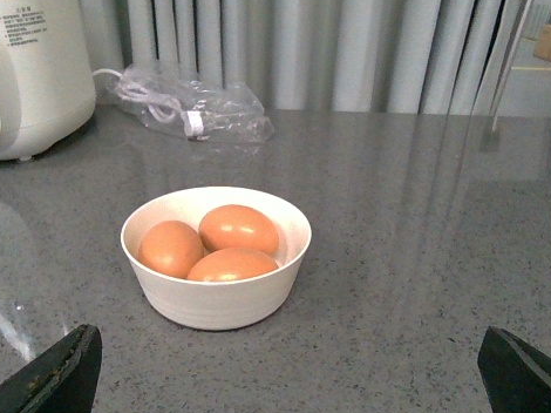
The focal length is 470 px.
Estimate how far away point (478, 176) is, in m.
0.489
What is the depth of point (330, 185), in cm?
46.6
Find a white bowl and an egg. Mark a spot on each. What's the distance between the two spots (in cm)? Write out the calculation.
White bowl: pixel (232, 305), depth ≈ 25.9 cm
Egg: pixel (171, 248), depth ≈ 28.4 cm
Offset across the image ≈ 4.9 cm
Depth offset = 28.4 - 25.9 = 2.5 cm
Total distance = sqrt(offset across the image^2 + depth offset^2) = sqrt(4.9^2 + 2.5^2) = 5.5 cm
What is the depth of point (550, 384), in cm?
8.0
